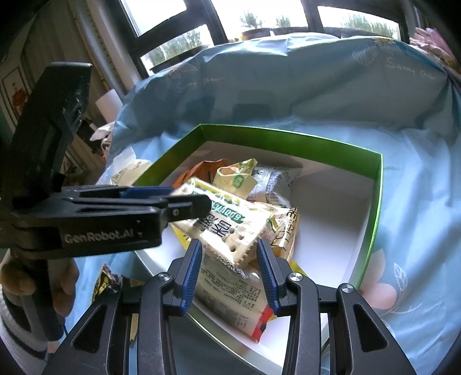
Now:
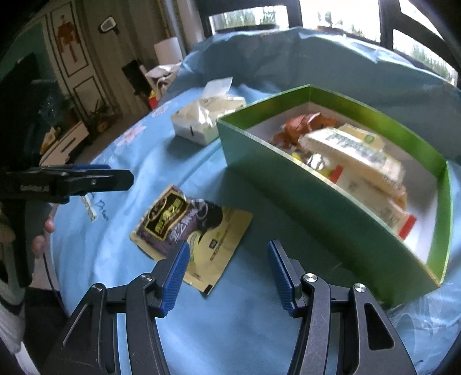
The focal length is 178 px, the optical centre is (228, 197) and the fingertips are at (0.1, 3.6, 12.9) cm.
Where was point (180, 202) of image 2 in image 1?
[107, 279]
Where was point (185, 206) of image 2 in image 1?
[110, 281]
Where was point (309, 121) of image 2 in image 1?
[191, 174]
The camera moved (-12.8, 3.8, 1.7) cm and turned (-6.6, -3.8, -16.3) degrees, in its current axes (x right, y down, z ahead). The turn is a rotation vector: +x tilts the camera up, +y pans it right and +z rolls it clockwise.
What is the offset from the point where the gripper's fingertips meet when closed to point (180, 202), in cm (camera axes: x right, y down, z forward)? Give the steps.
Same point in image 1: (107, 279)
Lens distortion: too large to triangulate
Estimated depth ≈ 19.4 cm
Right of the camera ≈ -5.4 cm
Down from the camera ≈ 0.6 cm
Offset = (right, down, depth) − fingertips = (-5.4, 0.6, 19.4) − (0.1, 3.6, 12.9) = (-5.5, -3.0, 6.5) cm
Between the fingers? no
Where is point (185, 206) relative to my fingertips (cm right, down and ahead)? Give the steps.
Same point in image 1: (110, 281)
Lens distortion: too large to triangulate
Estimated depth ≈ 19.0 cm
Right of the camera = (x − centre x) × depth ÷ focal length = (185 − 228) × 19.0 ÷ 178 = -4.6 cm
Down from the camera = (y − centre y) × depth ÷ focal length = (206 − 197) × 19.0 ÷ 178 = 1.0 cm
Offset = (right, down, depth) − fingertips = (-4.6, 1.0, 19.0) − (0.1, 3.6, 12.9) = (-4.7, -2.6, 6.1) cm
Between the fingers? no
